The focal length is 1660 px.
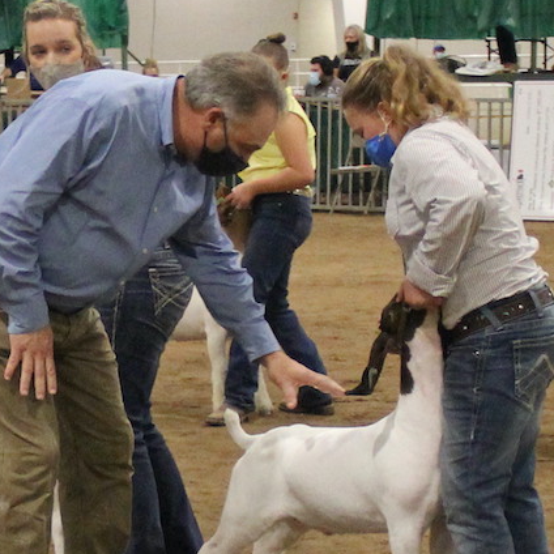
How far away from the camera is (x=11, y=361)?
4.11m

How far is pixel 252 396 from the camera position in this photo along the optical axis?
814 cm

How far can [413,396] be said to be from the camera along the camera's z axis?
4417 millimetres

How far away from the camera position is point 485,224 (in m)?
4.31

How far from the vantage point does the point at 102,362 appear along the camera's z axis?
176 inches

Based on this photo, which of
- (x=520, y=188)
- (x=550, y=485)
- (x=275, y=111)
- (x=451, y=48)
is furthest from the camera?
(x=451, y=48)

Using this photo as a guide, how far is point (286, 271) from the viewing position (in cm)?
793

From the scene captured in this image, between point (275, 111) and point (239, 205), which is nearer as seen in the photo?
point (275, 111)

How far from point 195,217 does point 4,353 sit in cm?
64

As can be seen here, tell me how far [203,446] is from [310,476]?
324cm

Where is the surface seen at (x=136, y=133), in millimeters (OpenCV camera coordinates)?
(-347, -352, 4115)

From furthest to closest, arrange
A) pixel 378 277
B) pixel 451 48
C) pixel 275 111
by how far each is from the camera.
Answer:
pixel 451 48
pixel 378 277
pixel 275 111

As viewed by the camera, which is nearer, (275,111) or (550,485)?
(275,111)

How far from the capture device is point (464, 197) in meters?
4.17

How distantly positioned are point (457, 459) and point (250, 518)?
71 centimetres

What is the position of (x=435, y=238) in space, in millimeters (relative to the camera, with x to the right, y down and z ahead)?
(400, -97, 4195)

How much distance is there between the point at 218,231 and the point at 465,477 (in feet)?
3.13

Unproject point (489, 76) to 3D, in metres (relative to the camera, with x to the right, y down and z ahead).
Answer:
(2.44, -2.30, 19.21)

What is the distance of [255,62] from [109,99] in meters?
0.37

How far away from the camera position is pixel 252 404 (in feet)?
26.9

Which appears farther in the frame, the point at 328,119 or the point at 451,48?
the point at 451,48

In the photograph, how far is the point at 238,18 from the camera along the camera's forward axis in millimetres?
33067

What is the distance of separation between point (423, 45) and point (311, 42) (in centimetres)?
390
